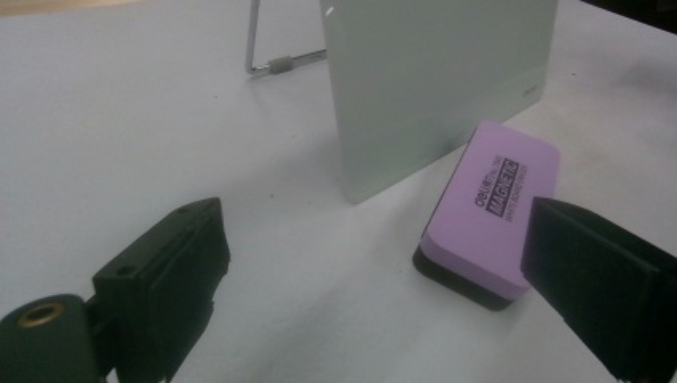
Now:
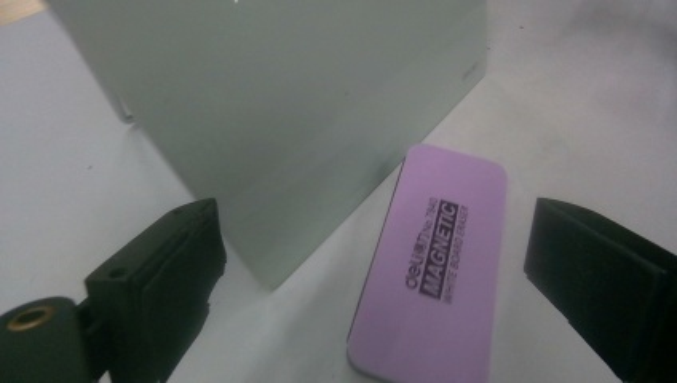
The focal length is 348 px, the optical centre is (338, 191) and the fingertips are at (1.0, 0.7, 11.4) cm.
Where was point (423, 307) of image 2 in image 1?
[488, 219]
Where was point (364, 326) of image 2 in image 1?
[440, 221]
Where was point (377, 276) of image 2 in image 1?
[452, 193]
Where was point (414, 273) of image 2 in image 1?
[482, 197]
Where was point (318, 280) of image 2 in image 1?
[392, 206]
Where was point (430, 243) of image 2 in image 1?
[495, 182]
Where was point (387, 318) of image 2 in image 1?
[458, 220]
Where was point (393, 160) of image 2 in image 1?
[460, 139]
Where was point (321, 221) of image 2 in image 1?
[400, 162]
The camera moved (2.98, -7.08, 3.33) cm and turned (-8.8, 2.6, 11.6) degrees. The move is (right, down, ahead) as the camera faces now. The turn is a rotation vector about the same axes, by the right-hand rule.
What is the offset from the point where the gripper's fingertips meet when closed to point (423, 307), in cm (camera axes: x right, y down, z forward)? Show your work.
In image 1: (488, 219)
Lens distortion: small
Corrected for the turn = (488, 219) rotated by (8.8, -2.6, -11.6) degrees = (468, 137)
Disparity in y = 137 - 307 = -170 px
Pixels from centre = 137 - 191 = -54 px
Depth = (focal length * move down - pixels from centre * move ahead) / disparity = (348 * (-7.08) - (-54) * 3.33) / (-170) = (-2463.84 - (-179.82)) / (-170) = -2284.02 / (-170) = 13.4 cm
Right of the camera = (x - centre x) * depth / focal length = (423 - 338) * 13.4 / 348 = 3.3 cm
Down from the camera = (y - centre y) * depth / focal length = (307 - 191) * 13.4 / 348 = 4.5 cm
From the fingertips = (right, down, depth) - fingertips = (3.3, 4.5, 13.4) - (1.0, 0.7, 11.4) = (2.3, 3.8, 2.0) cm
If I closed now, would that point be between the fingertips? no
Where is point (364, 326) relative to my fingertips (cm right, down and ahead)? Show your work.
In image 1: (440, 221)
Lens distortion: small
Corrected for the turn = (440, 221) rotated by (8.8, -2.6, -11.6) degrees = (422, 148)
Disparity in y = 148 - 326 = -178 px
Pixels from centre = 148 - 191 = -43 px
Depth = (focal length * move down - pixels from centre * move ahead) / disparity = (348 * (-7.08) - (-43) * 3.33) / (-178) = (-2463.84 - (-143.19)) / (-178) = -2320.65 / (-178) = 13.0 cm
Right of the camera = (x - centre x) * depth / focal length = (364 - 338) * 13.0 / 348 = 1.0 cm
Down from the camera = (y - centre y) * depth / focal length = (326 - 191) * 13.0 / 348 = 5.0 cm
From the fingertips = (right, down, depth) - fingertips = (1.0, 5.0, 13.0) - (1.0, 0.7, 11.4) = (0.0, 4.3, 1.6) cm
If I closed now, would that point be between the fingertips? no
